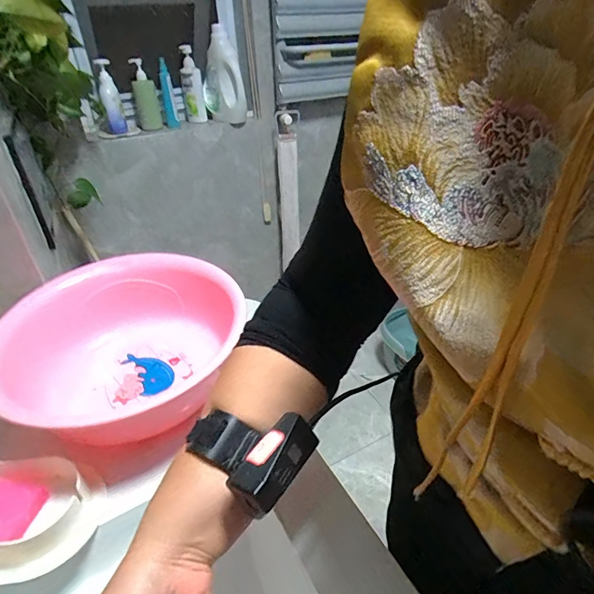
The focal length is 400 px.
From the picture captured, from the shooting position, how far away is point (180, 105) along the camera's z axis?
1.45 m

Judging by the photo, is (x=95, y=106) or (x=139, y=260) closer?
(x=139, y=260)

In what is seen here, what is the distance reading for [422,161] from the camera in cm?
18.7

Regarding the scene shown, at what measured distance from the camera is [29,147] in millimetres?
938

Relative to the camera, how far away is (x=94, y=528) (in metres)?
0.41

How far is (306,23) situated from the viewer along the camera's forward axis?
4.343 feet

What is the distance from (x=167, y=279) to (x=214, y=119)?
0.97 metres

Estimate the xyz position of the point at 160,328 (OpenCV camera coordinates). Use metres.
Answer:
(-0.222, 0.052, 0.658)

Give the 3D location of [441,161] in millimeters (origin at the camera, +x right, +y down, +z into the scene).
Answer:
(66, -61, 184)

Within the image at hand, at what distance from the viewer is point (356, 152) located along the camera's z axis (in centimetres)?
21.0

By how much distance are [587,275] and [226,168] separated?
57.90 inches

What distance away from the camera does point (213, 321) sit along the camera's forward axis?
2.353ft

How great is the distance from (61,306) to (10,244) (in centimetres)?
11.0

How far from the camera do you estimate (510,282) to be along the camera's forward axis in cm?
17.7

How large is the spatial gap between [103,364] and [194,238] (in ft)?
3.36

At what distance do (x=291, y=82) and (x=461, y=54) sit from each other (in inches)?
54.49

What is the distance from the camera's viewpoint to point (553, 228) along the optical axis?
0.494 ft

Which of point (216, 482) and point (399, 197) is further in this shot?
point (216, 482)

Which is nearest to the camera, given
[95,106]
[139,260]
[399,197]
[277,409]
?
[399,197]

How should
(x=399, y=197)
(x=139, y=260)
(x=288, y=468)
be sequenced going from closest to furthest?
(x=399, y=197)
(x=288, y=468)
(x=139, y=260)

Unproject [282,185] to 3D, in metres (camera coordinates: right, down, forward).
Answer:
(-0.058, -0.440, 1.591)

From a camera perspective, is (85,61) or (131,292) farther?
(85,61)

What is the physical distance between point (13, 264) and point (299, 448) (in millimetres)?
535
